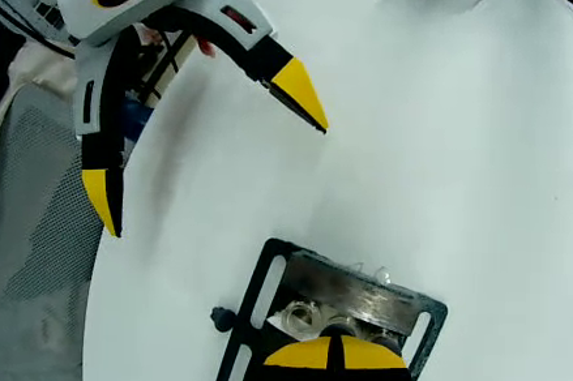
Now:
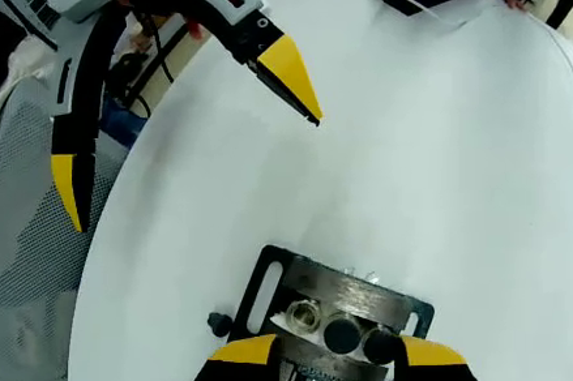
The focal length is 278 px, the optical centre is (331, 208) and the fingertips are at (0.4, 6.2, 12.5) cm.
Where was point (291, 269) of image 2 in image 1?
[291, 266]
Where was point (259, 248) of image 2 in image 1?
[262, 241]
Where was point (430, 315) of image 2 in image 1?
[443, 315]
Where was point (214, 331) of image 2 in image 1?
[217, 326]
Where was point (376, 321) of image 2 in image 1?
[380, 325]
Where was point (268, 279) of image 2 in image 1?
[271, 274]
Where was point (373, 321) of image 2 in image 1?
[377, 325]
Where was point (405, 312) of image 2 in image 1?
[411, 315]
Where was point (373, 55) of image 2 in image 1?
[384, 35]
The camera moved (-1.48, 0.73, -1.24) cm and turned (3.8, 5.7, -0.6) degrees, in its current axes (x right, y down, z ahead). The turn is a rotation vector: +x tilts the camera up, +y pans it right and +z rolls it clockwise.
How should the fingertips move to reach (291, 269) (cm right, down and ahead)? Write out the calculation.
Match in image 1: (291, 266)
Lens distortion: small
Corrected for the turn = (291, 266) rotated by (-3.8, -5.7, 0.6) degrees = (261, 286)
Disparity in x = 261 − 291 = -30 px
Pixels from centre = 261 − 331 = -70 px
Depth = (focal length × move right − pixels from centre × move ahead) ÷ disparity = (278 × (-1.48) − (-70) × (-1.24)) ÷ (-30) = (-411.44 − 86.8) ÷ (-30) = -498.24 ÷ (-30) = 16.6 cm
Right of the camera = (x − centre x) × depth ÷ focal length = (291 − 331) × 16.6 ÷ 278 = -2.4 cm
Down from the camera = (y − centre y) × depth ÷ focal length = (269 − 208) × 16.6 ÷ 278 = 3.6 cm
Offset = (right, down, depth) − fingertips = (-2.4, 3.6, 16.6) − (0.4, 6.2, 12.5) = (-2.8, -2.6, 4.1) cm
Would closing now pinch that exact spot? no
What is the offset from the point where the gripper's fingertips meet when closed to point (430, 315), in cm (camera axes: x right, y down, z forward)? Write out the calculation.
Match in image 1: (443, 315)
Lens distortion: too large to triangulate
Depth by eye ≈ 18.5 cm
Right of the camera ≈ 7.3 cm
Down from the camera ≈ 7.9 cm
Offset = (right, down, depth) − fingertips = (7.3, 7.9, 18.5) − (0.4, 6.2, 12.5) = (6.9, 1.7, 6.0) cm
Would closing now pinch that exact spot? no
